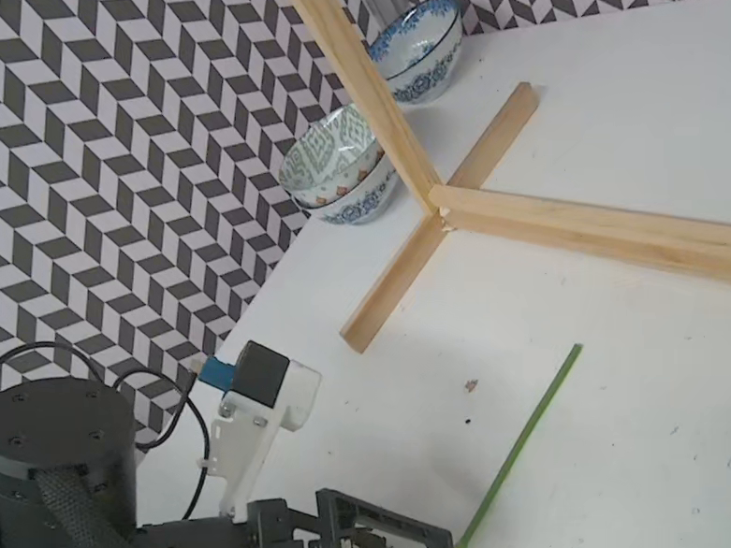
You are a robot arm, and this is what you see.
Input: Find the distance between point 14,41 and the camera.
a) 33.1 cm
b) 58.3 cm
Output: b) 58.3 cm
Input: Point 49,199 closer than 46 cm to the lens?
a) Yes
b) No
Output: b) No
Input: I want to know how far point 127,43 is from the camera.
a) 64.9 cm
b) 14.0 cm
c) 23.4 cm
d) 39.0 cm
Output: a) 64.9 cm
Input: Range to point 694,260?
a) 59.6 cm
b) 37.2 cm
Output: b) 37.2 cm
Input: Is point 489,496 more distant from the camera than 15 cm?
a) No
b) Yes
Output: b) Yes
